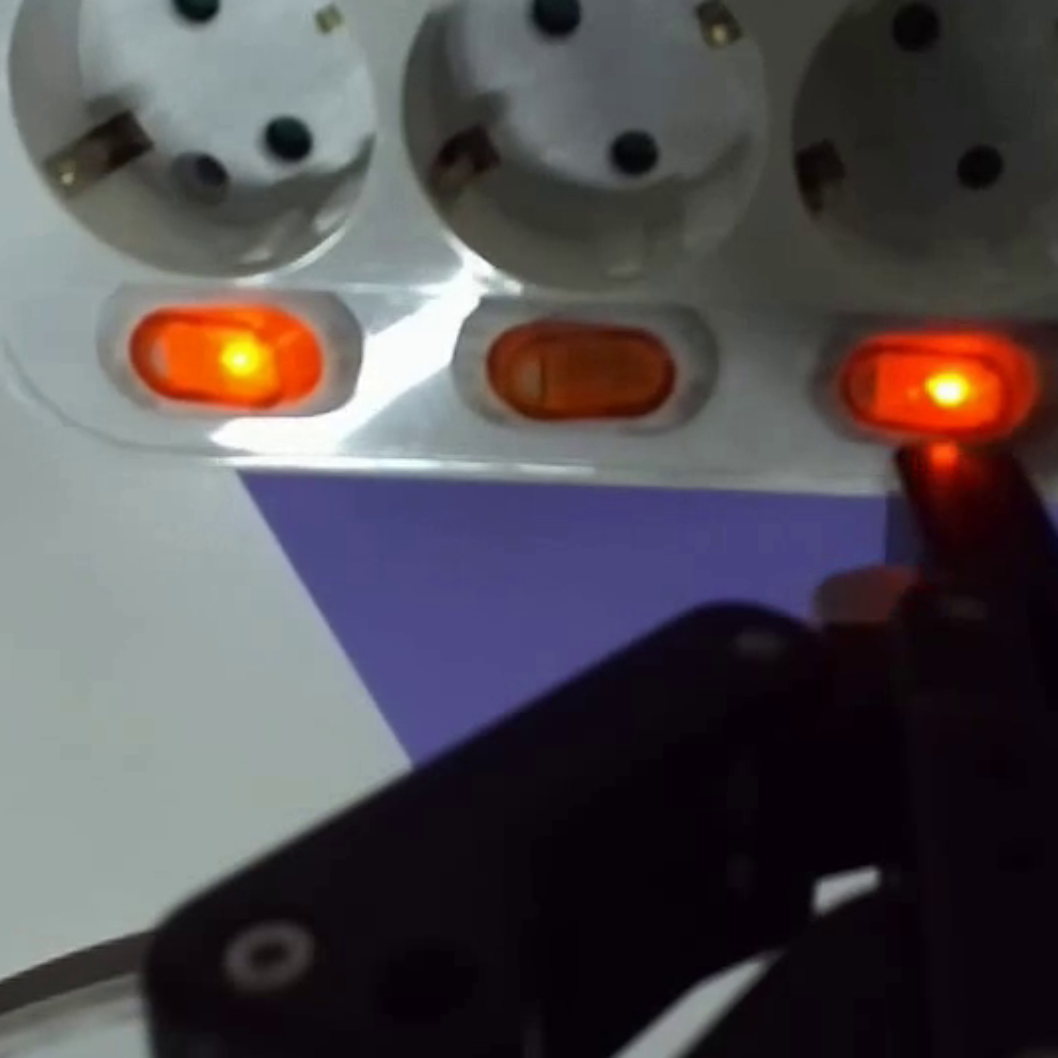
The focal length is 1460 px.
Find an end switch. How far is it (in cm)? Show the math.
Location: (229, 356)
Opposite edges: (126, 357), (328, 357)
Size in the image = 328 - 126 = 202 px
True size ≈ 2.4 cm
Depth = focal length * true size / size in the image = 1460 * 2.4 / 202 = 17.3 cm
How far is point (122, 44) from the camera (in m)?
0.17
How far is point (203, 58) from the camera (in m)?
0.17
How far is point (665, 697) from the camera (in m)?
0.11
